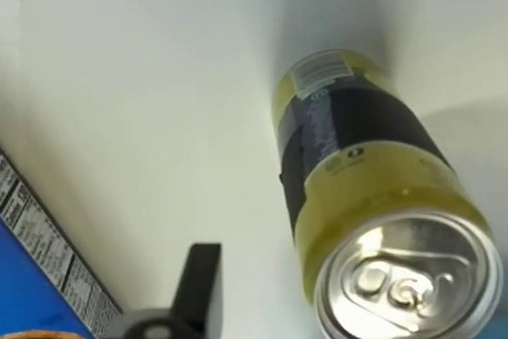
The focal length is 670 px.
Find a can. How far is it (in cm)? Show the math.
Location: (393, 240)
Edges: (293, 235), (456, 176)
Span in the image = √((456 - 293)² + (235 - 176)²) = 173 px
True span ≈ 5.1 cm
Distance from the camera = focal length · true span / span in the image = 670 · 5.1 / 173 = 19.8 cm
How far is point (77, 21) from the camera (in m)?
0.285
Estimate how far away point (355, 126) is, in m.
0.222
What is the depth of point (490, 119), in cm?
32.5
